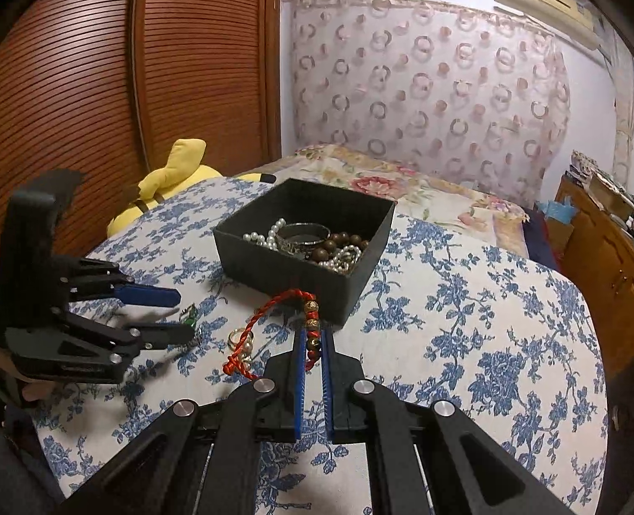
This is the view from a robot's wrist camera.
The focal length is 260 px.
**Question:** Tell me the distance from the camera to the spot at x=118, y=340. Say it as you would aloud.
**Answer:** one hundred fourteen millimetres

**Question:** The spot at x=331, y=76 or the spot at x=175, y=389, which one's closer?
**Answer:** the spot at x=175, y=389

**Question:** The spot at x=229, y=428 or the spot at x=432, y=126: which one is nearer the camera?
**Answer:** the spot at x=229, y=428

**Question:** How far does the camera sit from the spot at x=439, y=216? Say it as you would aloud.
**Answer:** nine hundred thirty-nine millimetres

